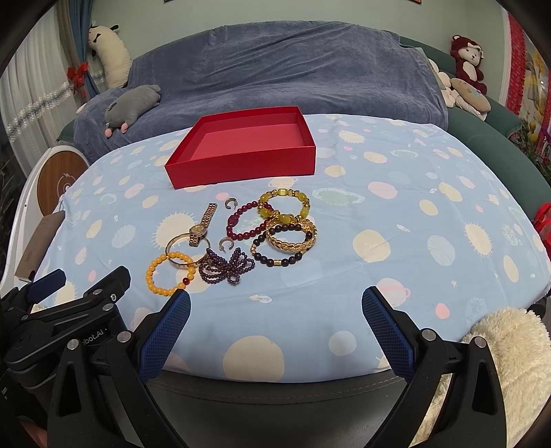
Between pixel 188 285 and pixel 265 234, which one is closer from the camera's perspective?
pixel 188 285

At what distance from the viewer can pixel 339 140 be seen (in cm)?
40.9

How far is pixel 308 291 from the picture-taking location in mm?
200

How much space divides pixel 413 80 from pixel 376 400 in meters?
1.533

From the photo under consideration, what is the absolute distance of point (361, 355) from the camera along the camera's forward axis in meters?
0.152

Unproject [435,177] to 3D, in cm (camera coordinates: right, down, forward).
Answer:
(30.0, -10.4, 31.4)

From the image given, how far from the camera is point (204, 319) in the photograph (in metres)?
0.186

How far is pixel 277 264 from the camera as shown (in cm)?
22.2

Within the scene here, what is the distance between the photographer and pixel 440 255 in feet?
0.682

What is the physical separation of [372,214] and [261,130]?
0.338 m

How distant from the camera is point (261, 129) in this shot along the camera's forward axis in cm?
46.7

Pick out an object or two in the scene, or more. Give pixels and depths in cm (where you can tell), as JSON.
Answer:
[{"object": "orange bead bracelet", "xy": [169, 276]}, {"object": "white fluffy cushion", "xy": [499, 362]}, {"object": "gold chain bracelet", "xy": [291, 236]}, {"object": "dark red bracelet", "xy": [241, 222]}, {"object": "blue cover", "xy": [276, 69], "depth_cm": 101.4}, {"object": "yellow stone bracelet", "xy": [284, 205]}]

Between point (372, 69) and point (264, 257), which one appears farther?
point (372, 69)

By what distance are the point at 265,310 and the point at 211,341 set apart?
5.9 cm

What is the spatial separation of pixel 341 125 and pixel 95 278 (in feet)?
1.923

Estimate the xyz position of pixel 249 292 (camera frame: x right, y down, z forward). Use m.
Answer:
(-0.027, 0.060, 0.204)

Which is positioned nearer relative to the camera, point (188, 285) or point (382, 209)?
point (188, 285)

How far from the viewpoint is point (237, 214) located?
0.275 metres
